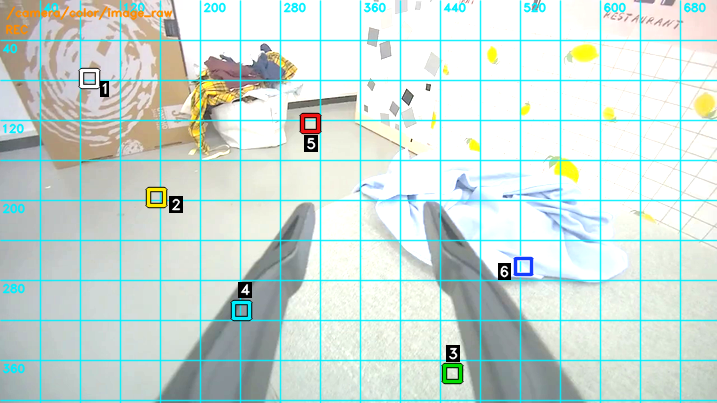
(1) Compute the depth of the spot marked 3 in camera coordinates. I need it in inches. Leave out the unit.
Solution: 8.6
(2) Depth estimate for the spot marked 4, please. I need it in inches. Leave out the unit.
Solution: 2.5
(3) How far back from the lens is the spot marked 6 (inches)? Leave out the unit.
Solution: 11.6
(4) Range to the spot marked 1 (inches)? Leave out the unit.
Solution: 37.8
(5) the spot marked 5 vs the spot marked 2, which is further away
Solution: spot marked 5
